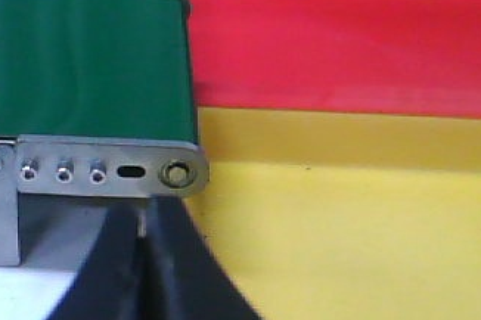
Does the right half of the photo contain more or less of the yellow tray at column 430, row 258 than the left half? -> more
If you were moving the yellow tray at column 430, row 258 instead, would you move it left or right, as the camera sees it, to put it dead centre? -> left
